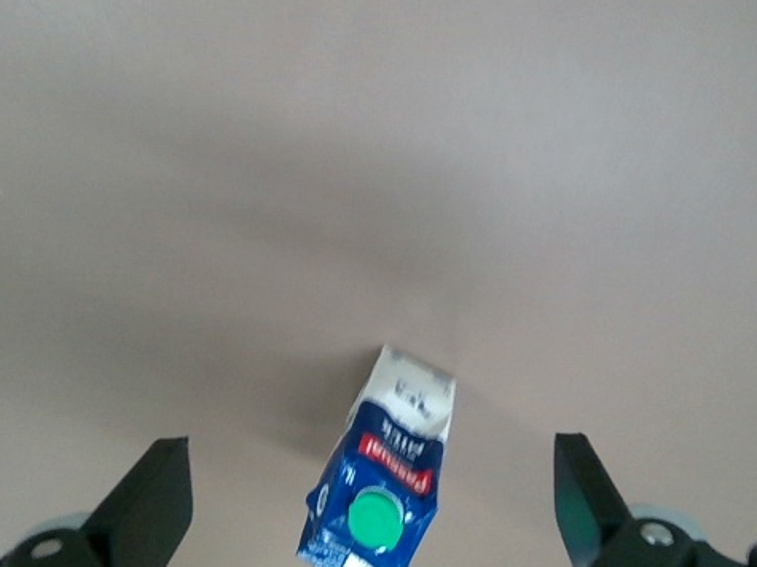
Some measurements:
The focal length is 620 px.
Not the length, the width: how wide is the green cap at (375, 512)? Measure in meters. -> The green cap at (375, 512) measures 0.034 m across.
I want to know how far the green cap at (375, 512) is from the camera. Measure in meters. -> The camera sees the green cap at (375, 512) at a depth of 0.387 m.
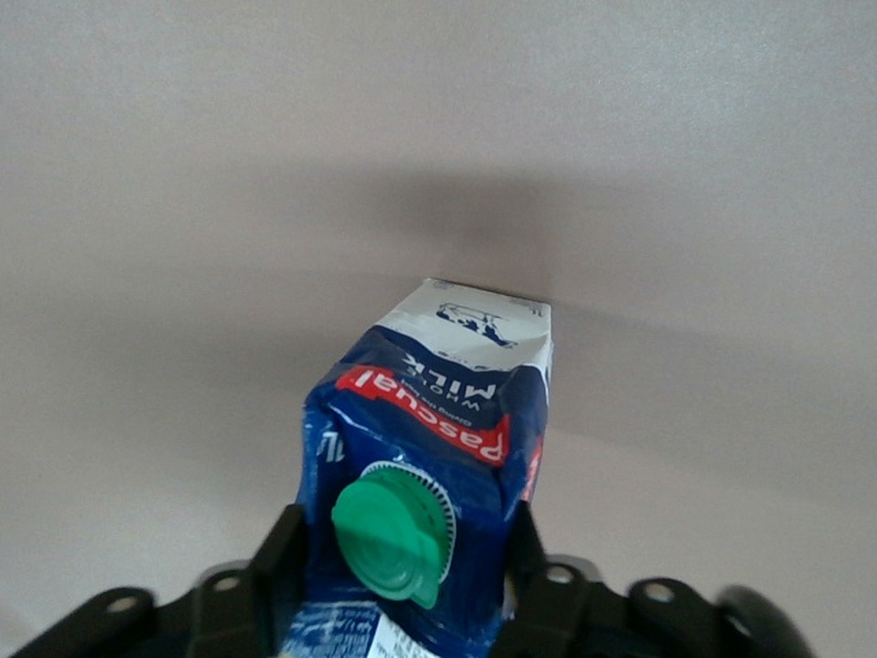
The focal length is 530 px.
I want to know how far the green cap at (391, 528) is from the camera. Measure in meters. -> The camera sees the green cap at (391, 528) at a depth of 0.136 m.
